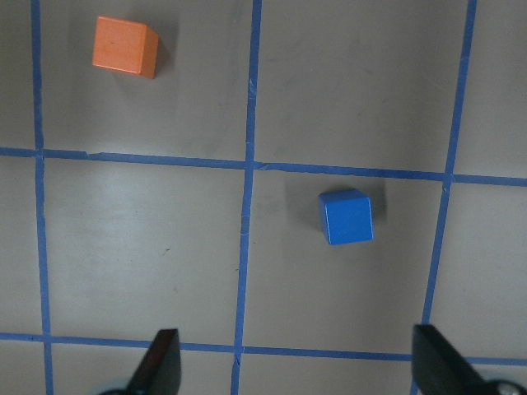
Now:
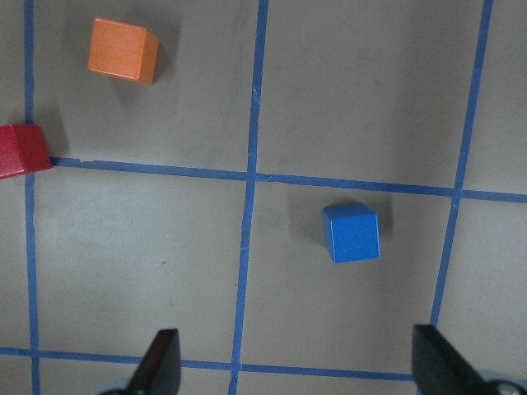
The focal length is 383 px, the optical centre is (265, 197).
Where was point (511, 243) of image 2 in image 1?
[502, 225]
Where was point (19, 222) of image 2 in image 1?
[30, 213]
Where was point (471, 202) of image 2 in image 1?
[462, 186]
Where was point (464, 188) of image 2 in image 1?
[454, 172]
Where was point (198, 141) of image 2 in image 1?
[198, 132]
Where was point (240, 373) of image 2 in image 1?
[242, 355]
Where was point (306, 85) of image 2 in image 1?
[300, 77]
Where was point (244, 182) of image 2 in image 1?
[242, 170]
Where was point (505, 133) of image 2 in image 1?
[493, 119]
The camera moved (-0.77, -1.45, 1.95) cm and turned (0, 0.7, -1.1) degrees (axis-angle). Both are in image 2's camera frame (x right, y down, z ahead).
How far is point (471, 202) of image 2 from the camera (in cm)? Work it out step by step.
In image 1: (462, 186)
Lens distortion: small
Without the rotation = (462, 186) rotated by (0, -0.7, 1.1) degrees = (456, 190)
Shift in x = 456 − 471 = -15 px
Pixels from centre = 456 − 265 = 191 px
Depth = (focal length × move right − pixels from centre × move ahead) ÷ shift = (383 × (-0.77) − 191 × 1.95) ÷ (-15) = (-294.91 − 372.45) ÷ (-15) = -667.36 ÷ (-15) = 44.5 cm
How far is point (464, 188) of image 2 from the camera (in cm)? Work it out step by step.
In image 1: (454, 172)
Lens distortion: small
Without the rotation = (454, 172) rotated by (0, -0.7, 1.1) degrees = (449, 176)
Shift in x = 449 − 464 = -15 px
Pixels from centre = 449 − 265 = 184 px
Depth = (focal length × move right − pixels from centre × move ahead) ÷ shift = (383 × (-0.77) − 184 × 1.95) ÷ (-15) = (-294.91 − 358.8) ÷ (-15) = -653.71 ÷ (-15) = 43.6 cm
